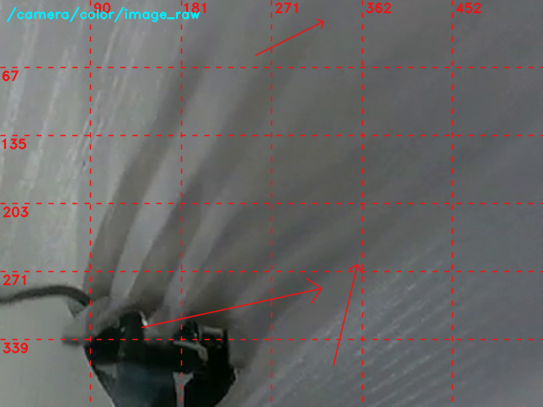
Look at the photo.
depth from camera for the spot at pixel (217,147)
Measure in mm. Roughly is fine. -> The camera is 74 mm from the spot at pixel (217,147).
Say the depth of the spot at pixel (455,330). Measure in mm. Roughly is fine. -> 103 mm, roughly.
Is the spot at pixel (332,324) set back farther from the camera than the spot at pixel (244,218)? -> yes
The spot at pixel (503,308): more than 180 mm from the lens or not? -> no
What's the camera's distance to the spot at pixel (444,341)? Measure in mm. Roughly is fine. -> That's 105 mm.
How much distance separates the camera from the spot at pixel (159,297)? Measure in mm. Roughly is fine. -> Its depth is about 102 mm.
